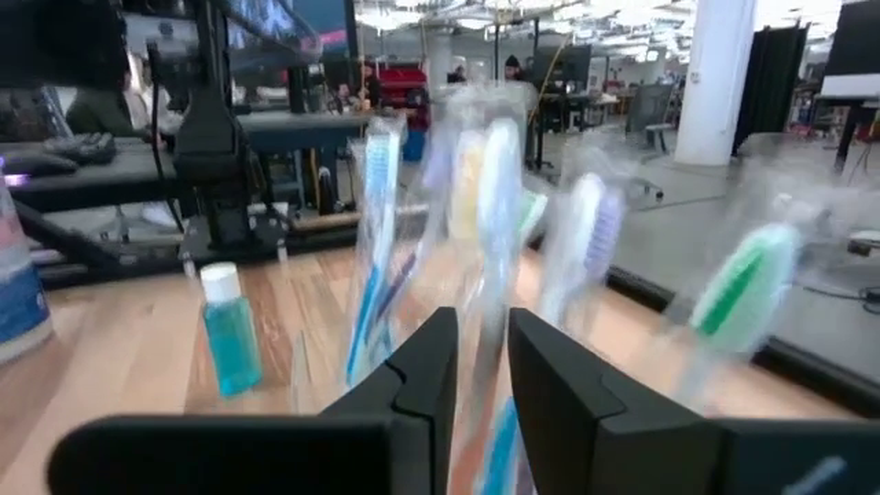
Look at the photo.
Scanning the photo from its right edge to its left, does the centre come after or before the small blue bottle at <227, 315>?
Before

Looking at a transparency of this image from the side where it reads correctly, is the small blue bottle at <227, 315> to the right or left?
Left

